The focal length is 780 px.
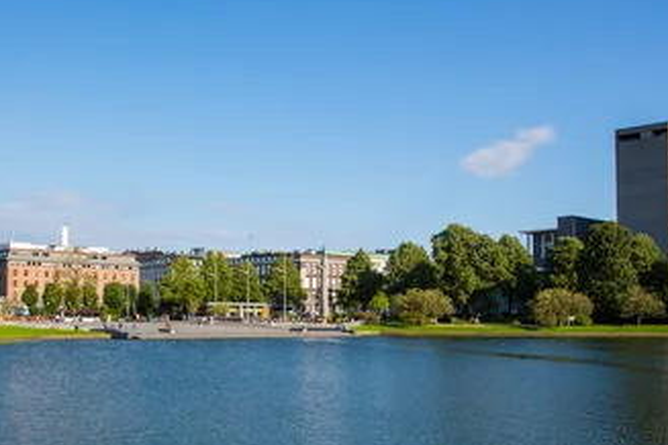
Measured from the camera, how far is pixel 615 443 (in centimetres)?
3658

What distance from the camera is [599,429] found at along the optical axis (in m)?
40.4

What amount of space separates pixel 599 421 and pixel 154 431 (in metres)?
23.7

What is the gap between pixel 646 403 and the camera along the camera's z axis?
5082cm

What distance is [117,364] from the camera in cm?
7234

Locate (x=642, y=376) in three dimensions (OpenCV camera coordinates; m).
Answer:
(25.58, 13.04, 67.78)

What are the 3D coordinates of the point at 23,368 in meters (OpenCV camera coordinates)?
(-27.15, 12.75, 65.34)

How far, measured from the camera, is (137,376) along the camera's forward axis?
61.4 m

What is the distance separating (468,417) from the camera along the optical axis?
4342 centimetres

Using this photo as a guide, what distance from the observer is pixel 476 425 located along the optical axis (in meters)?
40.7

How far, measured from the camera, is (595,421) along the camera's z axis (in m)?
42.9

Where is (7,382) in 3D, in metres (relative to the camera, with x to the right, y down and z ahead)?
(-23.67, 11.59, 53.92)

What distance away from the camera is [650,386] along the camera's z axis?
60.2m
